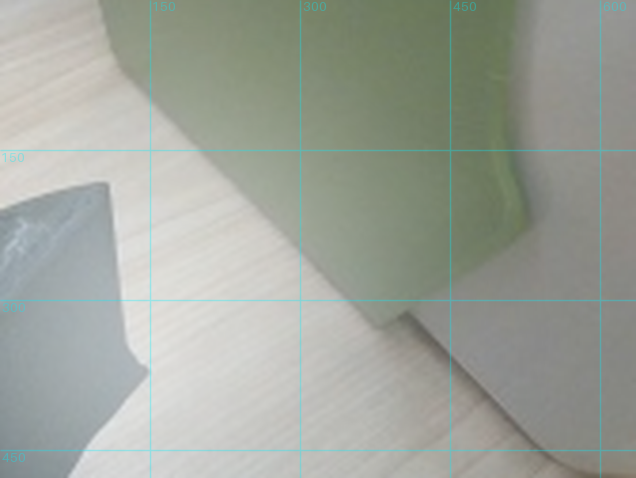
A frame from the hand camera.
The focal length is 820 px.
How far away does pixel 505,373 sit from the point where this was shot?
164 millimetres.
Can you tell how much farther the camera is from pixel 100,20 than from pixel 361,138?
107 millimetres.
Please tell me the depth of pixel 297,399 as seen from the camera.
180 millimetres.
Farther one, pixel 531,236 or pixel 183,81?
Pixel 183,81.
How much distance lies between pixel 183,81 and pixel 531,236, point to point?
116 millimetres.
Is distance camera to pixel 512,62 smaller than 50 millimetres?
No.
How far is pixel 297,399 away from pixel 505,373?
45 millimetres.
